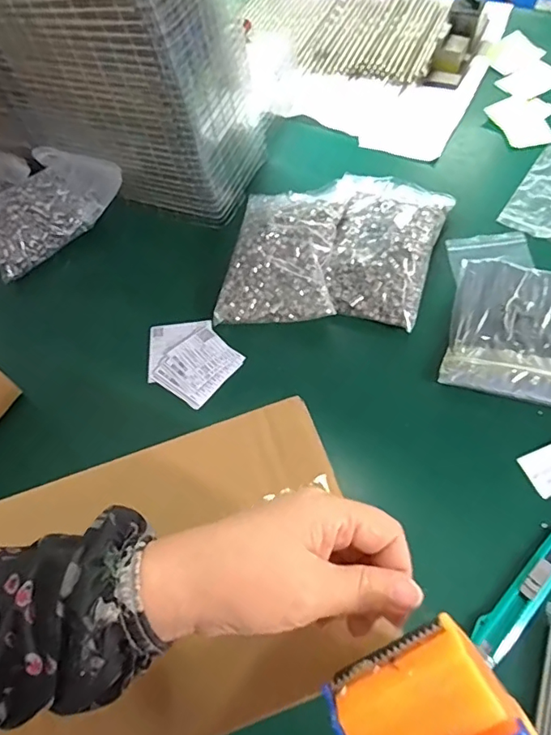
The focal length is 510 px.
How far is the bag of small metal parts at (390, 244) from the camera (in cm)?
65.3
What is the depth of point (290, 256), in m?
0.63
